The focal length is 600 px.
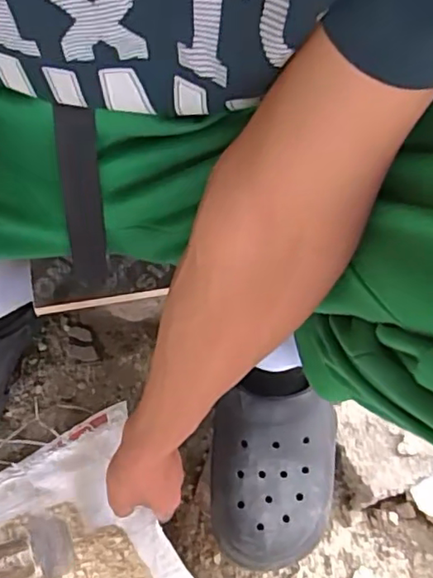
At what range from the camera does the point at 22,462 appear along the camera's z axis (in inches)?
23.30

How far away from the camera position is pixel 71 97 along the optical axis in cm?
33.0

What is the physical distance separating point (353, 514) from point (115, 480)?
0.809 ft

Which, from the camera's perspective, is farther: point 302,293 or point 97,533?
point 97,533

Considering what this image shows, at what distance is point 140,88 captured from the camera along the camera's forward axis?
1.046 feet

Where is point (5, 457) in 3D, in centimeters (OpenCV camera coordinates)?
(-22.5, 18.1, 59.8)

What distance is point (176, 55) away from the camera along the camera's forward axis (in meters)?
0.296

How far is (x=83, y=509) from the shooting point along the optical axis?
1.916 feet

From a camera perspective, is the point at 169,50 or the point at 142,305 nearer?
the point at 169,50

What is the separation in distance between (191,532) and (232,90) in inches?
17.80

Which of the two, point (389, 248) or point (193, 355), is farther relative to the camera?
point (193, 355)

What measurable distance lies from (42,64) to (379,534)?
1.667 feet

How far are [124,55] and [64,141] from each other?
91 millimetres

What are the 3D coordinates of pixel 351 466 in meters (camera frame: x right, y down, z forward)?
(0.129, 0.176, 0.574)

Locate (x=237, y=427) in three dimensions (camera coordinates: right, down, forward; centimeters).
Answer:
(1.7, 12.7, 52.7)

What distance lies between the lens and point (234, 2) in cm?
26.2

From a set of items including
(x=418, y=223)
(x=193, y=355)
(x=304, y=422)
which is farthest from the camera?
(x=304, y=422)

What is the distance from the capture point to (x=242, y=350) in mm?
339

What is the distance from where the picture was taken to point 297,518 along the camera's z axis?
515 mm

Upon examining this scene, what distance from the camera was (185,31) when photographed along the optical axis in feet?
0.930

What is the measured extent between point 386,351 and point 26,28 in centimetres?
22.4

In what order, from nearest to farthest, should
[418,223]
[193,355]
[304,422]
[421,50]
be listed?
[421,50] → [418,223] → [193,355] → [304,422]

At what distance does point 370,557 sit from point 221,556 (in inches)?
5.76
